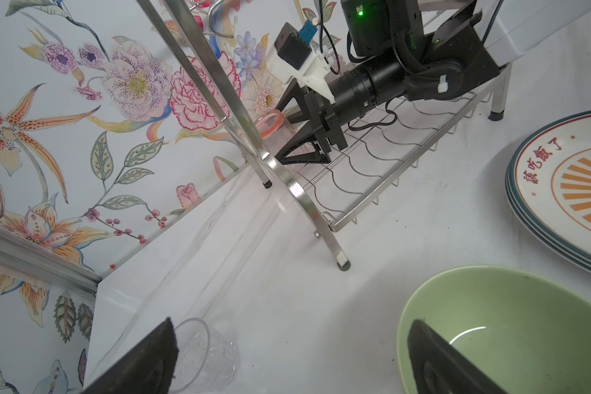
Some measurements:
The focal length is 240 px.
(1) Please identify whether the green bowl located at <543, 343> or the plate located at <569, 183> is farther from the gripper's fingertips.
Solution: The plate
(2) For the cup located at <207, 363> to end up at the plate located at <569, 183>, does it shift right or left?
Solution: Right
(3) To place the plate located at <569, 183> at the cup located at <207, 363>, would a person move it down or up in the picture?
Solution: Down
(4) Would getting the green bowl located at <543, 343> to the cup located at <207, 363> involve moving it closer to the camera or farther from the camera?
Solution: Farther
